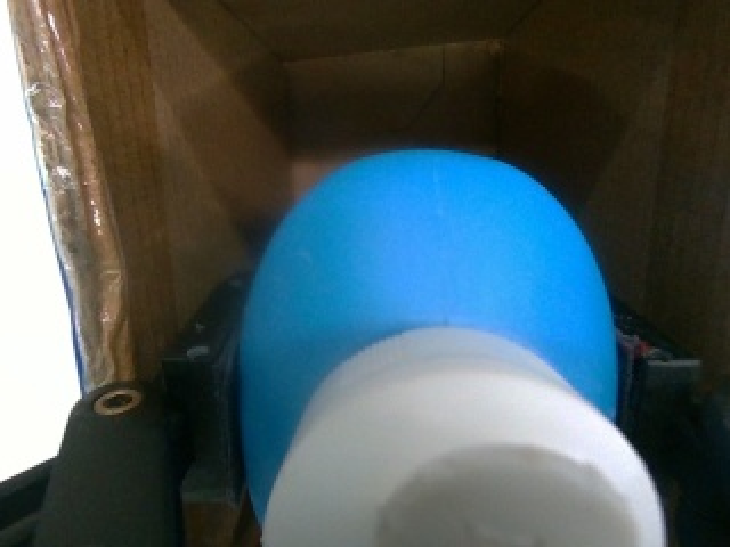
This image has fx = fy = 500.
real distance the spot at x=240, y=425 to the round blue bulb at pixel x=420, y=297: 3.3 centimeters
the spot at x=617, y=147 depth from viewpoint: 11.0 centimeters
distance camera to the round blue bulb at pixel x=420, y=297: 6.7 centimeters
the spot at x=30, y=178 depth from viewpoint: 24.9 centimeters
farthest of the spot at x=699, y=126 and the spot at x=550, y=42: The spot at x=550, y=42
the spot at x=610, y=92 observed depth: 11.3 centimeters
